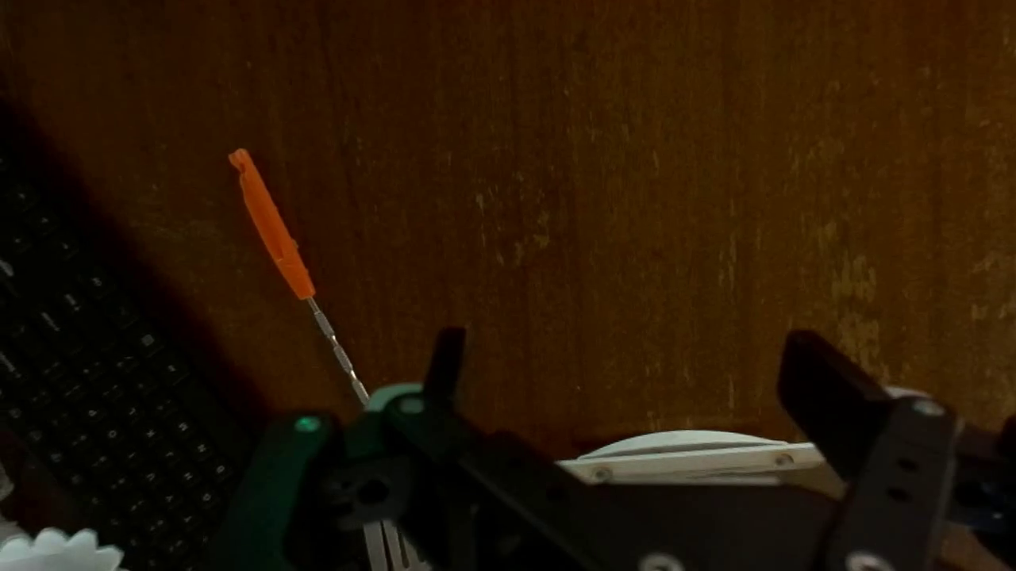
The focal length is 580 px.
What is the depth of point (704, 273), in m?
0.40
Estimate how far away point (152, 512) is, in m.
0.40
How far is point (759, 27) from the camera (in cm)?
37.0
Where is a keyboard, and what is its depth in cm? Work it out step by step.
Location: (114, 413)
Edge pixels: (11, 430), (151, 317)
Span in pixels = sqrt((151 - 11)^2 + (430 - 317)^2) = 180 px
Real span: about 11.7 cm
Distance from the camera = focal length * real span / span in pixels = 580 * 11.7 / 180 = 37.7 cm
